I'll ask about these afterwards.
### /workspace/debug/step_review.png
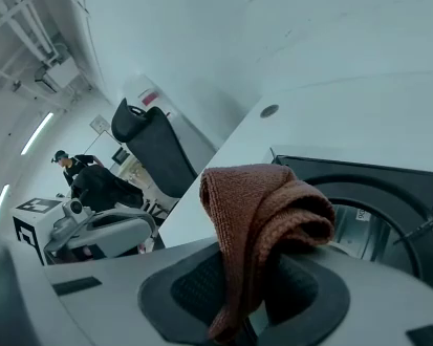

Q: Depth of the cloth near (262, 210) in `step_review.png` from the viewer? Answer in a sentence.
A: The z-distance from the camera to the cloth near (262, 210) in `step_review.png` is 3.4 inches.
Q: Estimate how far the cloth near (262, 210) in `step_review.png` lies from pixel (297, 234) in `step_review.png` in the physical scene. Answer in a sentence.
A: The direct distance between pixel (297, 234) in `step_review.png` and the cloth near (262, 210) in `step_review.png` works out to 0.9 inches.
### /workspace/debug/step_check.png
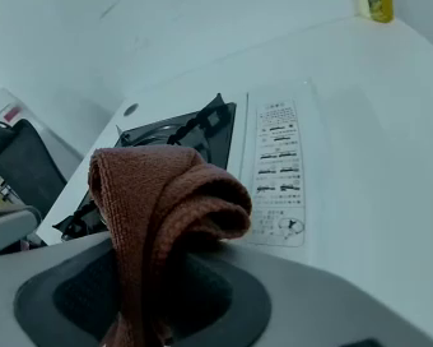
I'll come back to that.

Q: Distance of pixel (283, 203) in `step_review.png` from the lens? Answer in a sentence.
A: From the lens, pixel (283, 203) in `step_review.png` is about 3.2 inches away.
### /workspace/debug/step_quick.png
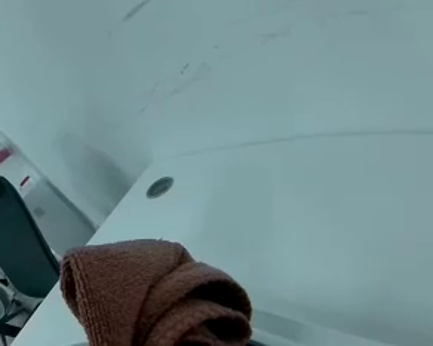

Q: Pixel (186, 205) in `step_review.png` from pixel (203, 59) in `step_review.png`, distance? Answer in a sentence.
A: Pixel (186, 205) in `step_review.png` and pixel (203, 59) in `step_review.png` sit about 24.0 inches from each other.
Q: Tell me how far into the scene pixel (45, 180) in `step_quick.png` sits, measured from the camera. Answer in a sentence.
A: The photo places pixel (45, 180) in `step_quick.png` at a depth of 41.6 inches.
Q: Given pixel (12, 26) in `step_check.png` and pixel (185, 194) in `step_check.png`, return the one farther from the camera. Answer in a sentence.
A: Of the two, pixel (12, 26) in `step_check.png` and pixel (185, 194) in `step_check.png`, the farther is pixel (12, 26) in `step_check.png`.
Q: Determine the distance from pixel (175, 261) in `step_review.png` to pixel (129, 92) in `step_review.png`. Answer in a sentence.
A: The segment joining pixel (175, 261) in `step_review.png` and pixel (129, 92) in `step_review.png` has a length of 56.7 inches.
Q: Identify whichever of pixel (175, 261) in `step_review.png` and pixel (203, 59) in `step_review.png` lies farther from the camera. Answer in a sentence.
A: Seen from the camera, of pixel (175, 261) in `step_review.png` and pixel (203, 59) in `step_review.png` the further one is pixel (203, 59) in `step_review.png`.
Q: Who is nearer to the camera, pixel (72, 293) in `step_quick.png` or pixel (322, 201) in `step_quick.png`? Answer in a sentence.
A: From the camera's viewpoint, the closer of pixel (72, 293) in `step_quick.png` and pixel (322, 201) in `step_quick.png` is pixel (72, 293) in `step_quick.png`.
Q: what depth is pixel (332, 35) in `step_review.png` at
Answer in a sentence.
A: Pixel (332, 35) in `step_review.png` is at a depth of 9.2 inches.
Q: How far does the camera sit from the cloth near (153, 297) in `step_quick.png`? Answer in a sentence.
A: The cloth near (153, 297) in `step_quick.png` sits 3.0 inches from the camera.
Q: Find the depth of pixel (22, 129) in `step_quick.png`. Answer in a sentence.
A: The depth of pixel (22, 129) in `step_quick.png` is 30.7 inches.
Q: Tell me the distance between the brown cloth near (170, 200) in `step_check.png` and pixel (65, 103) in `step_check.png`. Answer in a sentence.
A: The real-world distance between the brown cloth near (170, 200) in `step_check.png` and pixel (65, 103) in `step_check.png` is approximately 43.8 inches.
